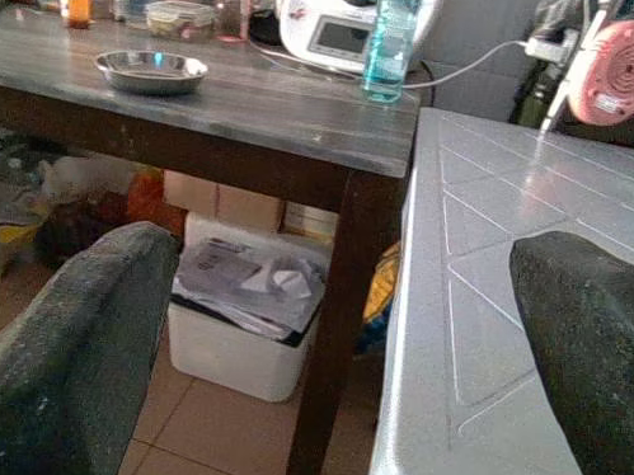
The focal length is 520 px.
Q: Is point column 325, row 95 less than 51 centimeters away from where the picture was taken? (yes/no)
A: no
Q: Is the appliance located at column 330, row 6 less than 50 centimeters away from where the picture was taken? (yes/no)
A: no
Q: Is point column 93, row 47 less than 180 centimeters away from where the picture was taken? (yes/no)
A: yes
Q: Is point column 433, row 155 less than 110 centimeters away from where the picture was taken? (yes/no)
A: yes
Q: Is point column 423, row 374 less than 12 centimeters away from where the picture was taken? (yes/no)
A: no
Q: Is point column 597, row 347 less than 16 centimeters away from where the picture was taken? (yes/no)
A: yes
